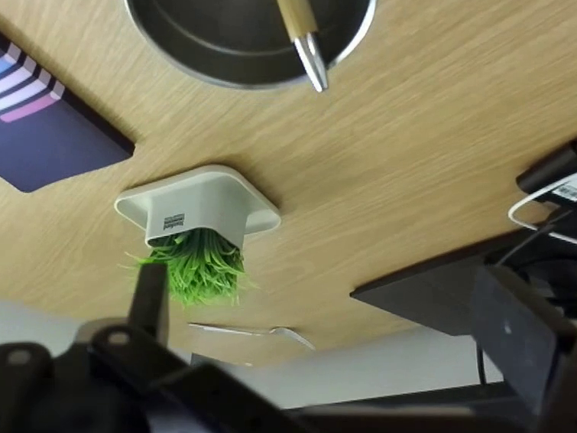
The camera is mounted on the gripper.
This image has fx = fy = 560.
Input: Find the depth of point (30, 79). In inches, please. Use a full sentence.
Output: In this image, the depth of point (30, 79) is roughly 15.0in.
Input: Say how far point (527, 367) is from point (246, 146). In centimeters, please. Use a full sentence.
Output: Taking depth into account, point (527, 367) and point (246, 146) are 34.8cm apart.
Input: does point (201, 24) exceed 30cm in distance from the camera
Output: Nope
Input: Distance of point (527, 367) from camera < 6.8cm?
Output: Nope
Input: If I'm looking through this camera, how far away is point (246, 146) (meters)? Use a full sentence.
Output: In this image, the depth of point (246, 146) is roughly 0.464m.
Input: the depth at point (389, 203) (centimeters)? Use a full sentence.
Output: Seen from the camera, point (389, 203) lies at a depth of 53.9cm.
